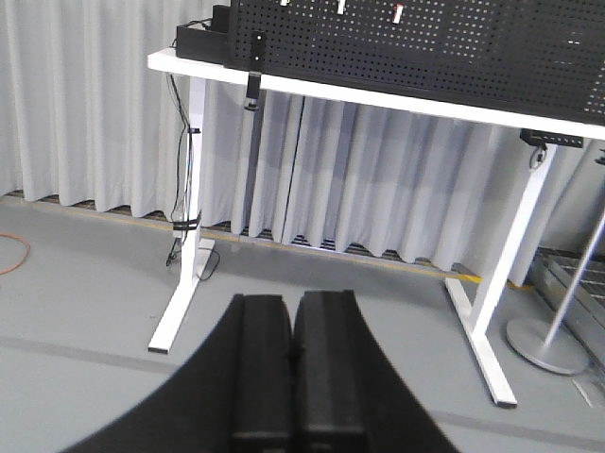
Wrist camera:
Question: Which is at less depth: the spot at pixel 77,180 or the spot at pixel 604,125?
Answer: The spot at pixel 604,125

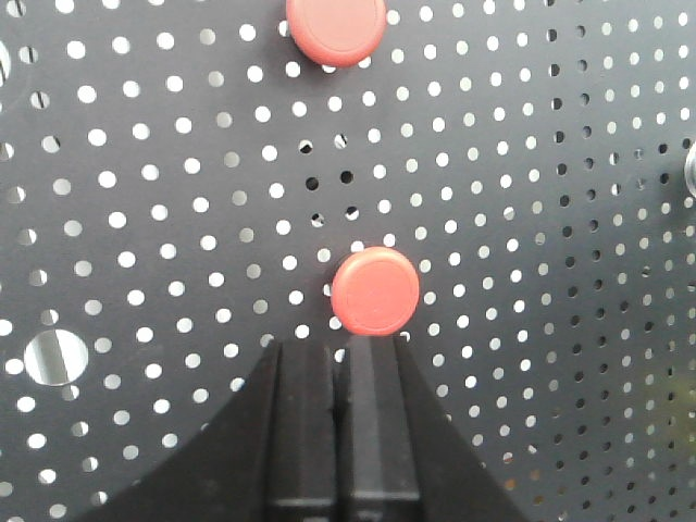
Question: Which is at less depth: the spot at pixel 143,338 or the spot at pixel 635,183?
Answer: The spot at pixel 143,338

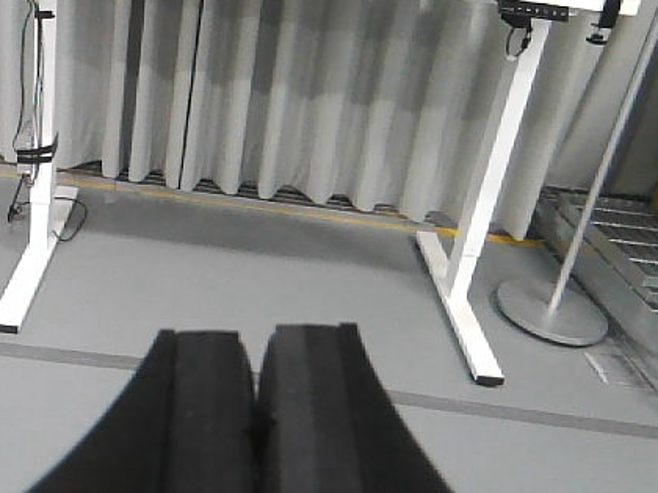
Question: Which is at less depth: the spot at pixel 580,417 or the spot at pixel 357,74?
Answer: The spot at pixel 580,417

